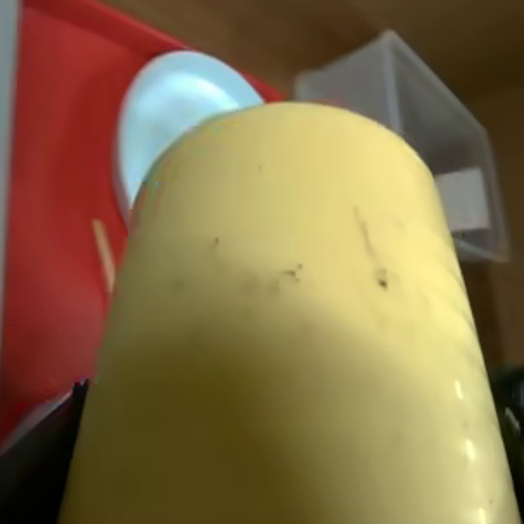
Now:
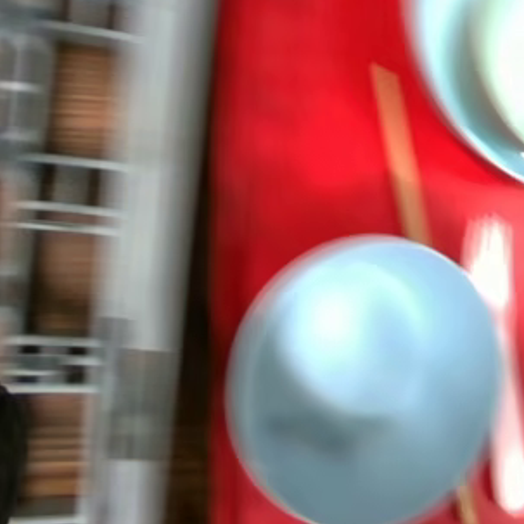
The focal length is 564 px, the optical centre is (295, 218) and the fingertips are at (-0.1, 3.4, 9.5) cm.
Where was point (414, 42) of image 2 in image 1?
[121, 192]
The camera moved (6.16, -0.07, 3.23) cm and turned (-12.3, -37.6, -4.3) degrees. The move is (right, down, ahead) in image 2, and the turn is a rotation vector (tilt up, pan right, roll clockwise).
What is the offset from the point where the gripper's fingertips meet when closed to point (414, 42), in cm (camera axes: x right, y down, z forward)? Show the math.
Match in image 1: (121, 192)
Lens distortion: small
With the camera's turn undone = (121, 192) rotated by (12.3, 37.6, 4.3) degrees = (515, 62)
Parallax in x = 515 - 414 = 101 px
Pixels from centre = 515 - 295 = 220 px
Depth = (focal length * move right - pixels from centre * move ahead) / parallax = (564 * 6.16 - 220 * 3.23) / 101 = (3474.24 - 710.6) / 101 = 2763.64 / 101 = 27.4 cm
Right of the camera = (x - centre x) * depth / focal length = (414 - 295) * 27.4 / 564 = 5.8 cm
Down from the camera = (y - centre y) * depth / focal length = (42 - 218) * 27.4 / 564 = -8.6 cm
Offset = (right, down, depth) - fingertips = (5.8, -8.6, 27.4) - (-0.1, 3.4, 9.5) = (5.9, -12.0, 17.9) cm
If I closed now, would that point be between the fingertips? no
